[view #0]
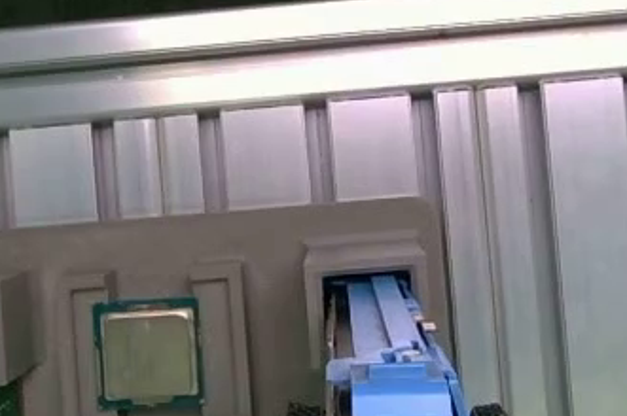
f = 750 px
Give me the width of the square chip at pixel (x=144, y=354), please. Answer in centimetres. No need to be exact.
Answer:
The square chip at pixel (x=144, y=354) measures 4 centimeters across.
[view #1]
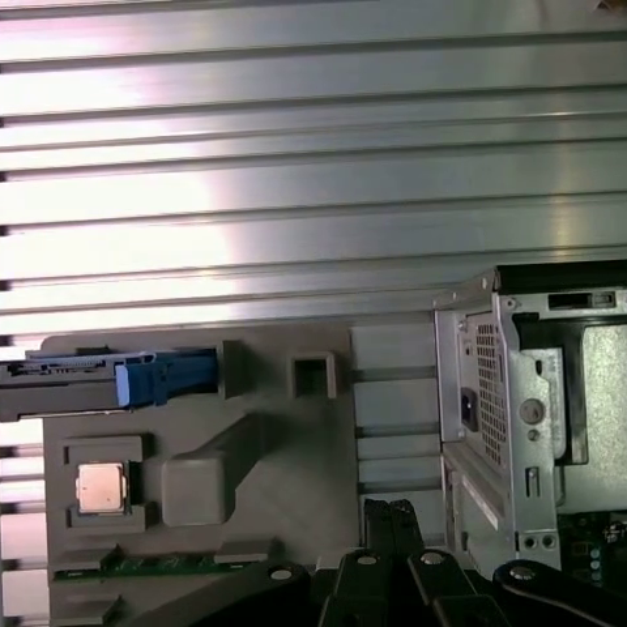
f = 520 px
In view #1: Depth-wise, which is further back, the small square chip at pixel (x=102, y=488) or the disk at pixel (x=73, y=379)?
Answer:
Measured from the camera, the farther of the small square chip at pixel (x=102, y=488) and the disk at pixel (x=73, y=379) is the small square chip.
